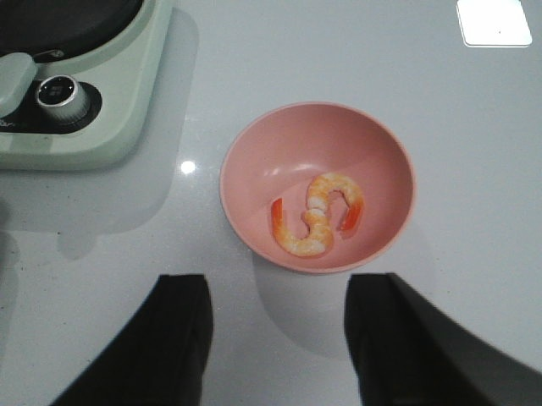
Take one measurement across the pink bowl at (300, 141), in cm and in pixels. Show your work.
Real size ≈ 12.9 cm
Edge pixels: (220, 187), (414, 187)
Apparent size = 414 - 220 = 194 px
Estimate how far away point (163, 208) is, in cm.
34.8
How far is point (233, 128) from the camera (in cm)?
38.5
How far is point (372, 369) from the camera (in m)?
0.086
